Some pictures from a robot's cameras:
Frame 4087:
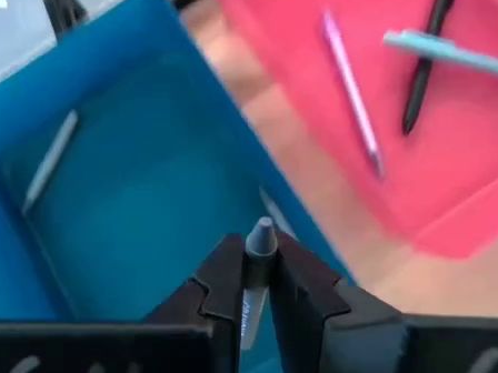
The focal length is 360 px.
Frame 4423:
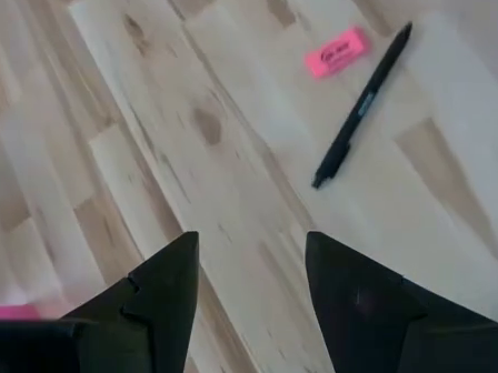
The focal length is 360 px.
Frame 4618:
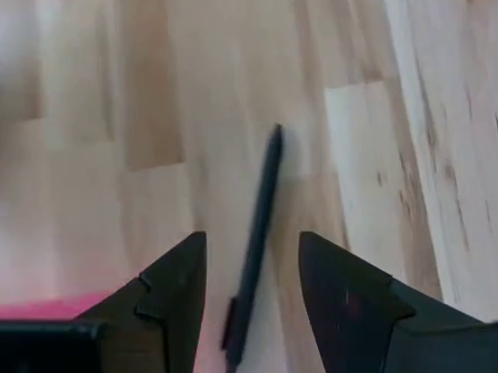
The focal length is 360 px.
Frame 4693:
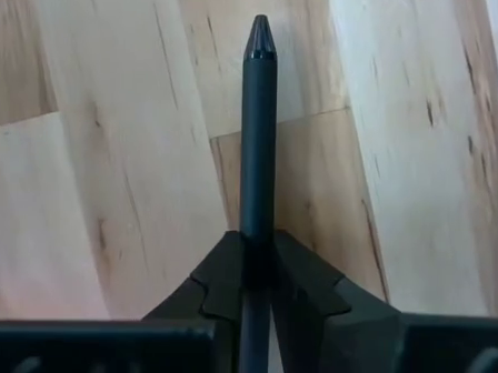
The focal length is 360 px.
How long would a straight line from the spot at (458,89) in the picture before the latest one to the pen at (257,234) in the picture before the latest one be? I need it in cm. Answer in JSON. {"answer_cm": 14.2}
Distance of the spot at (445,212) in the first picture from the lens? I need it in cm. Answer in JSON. {"answer_cm": 25.8}
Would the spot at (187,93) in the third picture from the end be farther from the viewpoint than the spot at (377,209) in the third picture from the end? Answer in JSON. {"answer": true}
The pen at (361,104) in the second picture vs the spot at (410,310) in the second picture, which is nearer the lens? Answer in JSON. {"answer": "spot at (410,310) in the second picture"}
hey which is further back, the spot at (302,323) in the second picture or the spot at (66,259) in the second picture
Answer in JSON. {"answer": "spot at (66,259) in the second picture"}
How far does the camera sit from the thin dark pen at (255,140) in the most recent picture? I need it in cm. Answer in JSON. {"answer_cm": 9.0}
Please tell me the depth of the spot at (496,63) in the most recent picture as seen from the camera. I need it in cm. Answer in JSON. {"answer_cm": 9.8}
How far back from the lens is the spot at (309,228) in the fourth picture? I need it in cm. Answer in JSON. {"answer_cm": 10.1}
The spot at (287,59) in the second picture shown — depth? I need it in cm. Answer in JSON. {"answer_cm": 30.5}
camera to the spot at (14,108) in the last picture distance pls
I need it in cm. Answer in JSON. {"answer_cm": 9.8}
